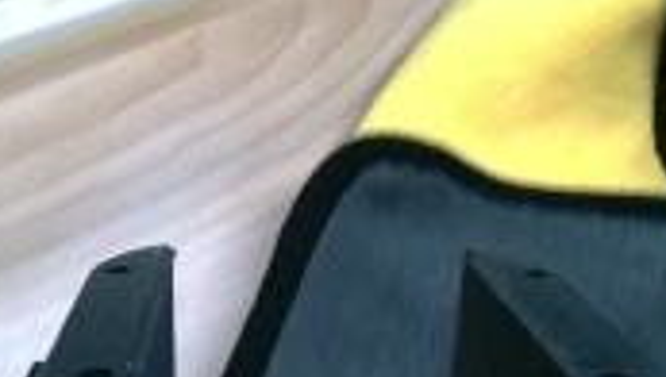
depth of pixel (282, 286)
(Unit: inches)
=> about 8.2 in
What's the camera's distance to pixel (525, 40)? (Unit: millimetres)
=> about 296 mm
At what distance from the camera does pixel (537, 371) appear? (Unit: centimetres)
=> about 8.4 cm
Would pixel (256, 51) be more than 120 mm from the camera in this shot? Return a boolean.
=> true
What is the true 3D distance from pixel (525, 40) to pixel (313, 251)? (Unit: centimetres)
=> about 12.2 cm
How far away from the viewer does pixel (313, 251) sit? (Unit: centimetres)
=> about 22.0 cm
